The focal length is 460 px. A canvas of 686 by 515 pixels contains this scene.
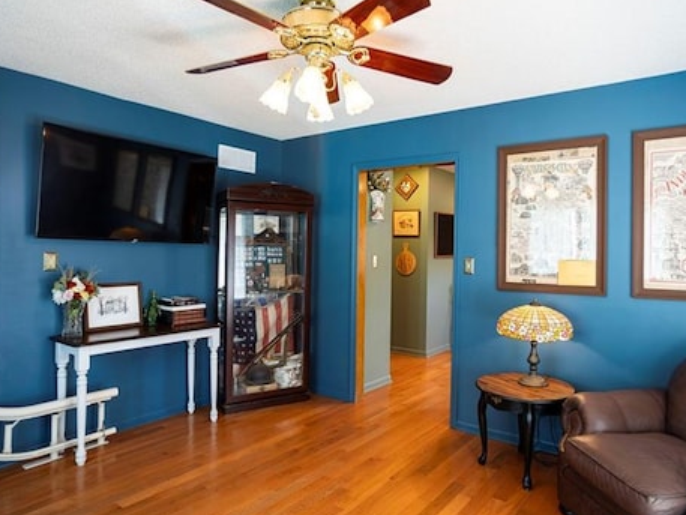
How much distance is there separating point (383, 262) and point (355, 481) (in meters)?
2.32

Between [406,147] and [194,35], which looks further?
[406,147]

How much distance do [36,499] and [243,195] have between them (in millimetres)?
2296

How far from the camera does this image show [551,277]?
2957 millimetres

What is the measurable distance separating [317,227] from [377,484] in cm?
234

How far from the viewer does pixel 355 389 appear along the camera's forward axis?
4064 mm

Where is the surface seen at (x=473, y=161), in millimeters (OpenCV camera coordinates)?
(967, -708, 3310)

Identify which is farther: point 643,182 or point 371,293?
point 371,293

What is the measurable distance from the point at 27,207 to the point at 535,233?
325 cm

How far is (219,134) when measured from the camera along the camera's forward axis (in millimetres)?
4100

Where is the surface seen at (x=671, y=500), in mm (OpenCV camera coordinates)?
(1236, 914, 1626)

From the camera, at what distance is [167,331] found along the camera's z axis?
11.1 feet

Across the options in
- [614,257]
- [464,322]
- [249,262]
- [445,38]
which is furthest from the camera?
[249,262]

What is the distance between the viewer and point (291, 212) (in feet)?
13.5

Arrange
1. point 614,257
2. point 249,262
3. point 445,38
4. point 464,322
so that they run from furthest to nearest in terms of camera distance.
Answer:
1. point 249,262
2. point 464,322
3. point 614,257
4. point 445,38

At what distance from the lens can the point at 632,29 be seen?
6.69ft

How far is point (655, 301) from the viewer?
257 cm

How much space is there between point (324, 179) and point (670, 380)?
9.95 ft

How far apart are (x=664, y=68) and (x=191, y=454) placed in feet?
12.1

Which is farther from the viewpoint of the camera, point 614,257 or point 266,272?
point 266,272

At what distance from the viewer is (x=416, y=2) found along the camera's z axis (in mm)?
1463

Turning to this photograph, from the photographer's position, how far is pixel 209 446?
3.20 meters

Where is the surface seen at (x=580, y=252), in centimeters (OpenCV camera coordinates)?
(153, -3, 284)
